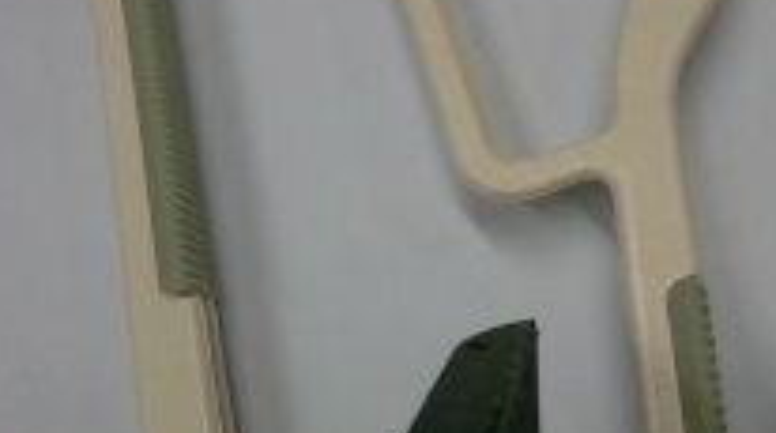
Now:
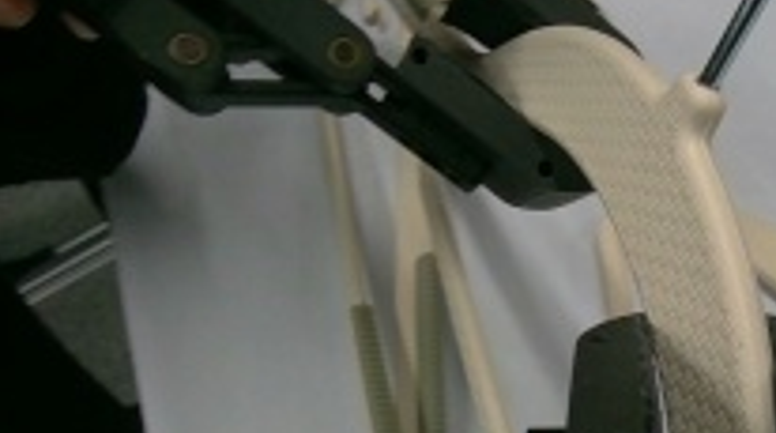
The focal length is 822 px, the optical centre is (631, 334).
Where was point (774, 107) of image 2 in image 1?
out of view
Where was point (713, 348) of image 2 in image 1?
moved
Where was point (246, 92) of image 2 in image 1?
moved
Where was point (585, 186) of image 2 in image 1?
moved
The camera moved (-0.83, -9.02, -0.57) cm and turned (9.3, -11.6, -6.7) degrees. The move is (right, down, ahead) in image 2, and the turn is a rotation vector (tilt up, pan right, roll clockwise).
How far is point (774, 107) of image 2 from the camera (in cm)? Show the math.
Same point in image 1: out of view, so can't triangulate
Depth by eye ≈ 24.0 cm
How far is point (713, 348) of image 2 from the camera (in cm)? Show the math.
Same point in image 1: it moved, so can't triangulate
Depth by eye ≈ 9.1 cm
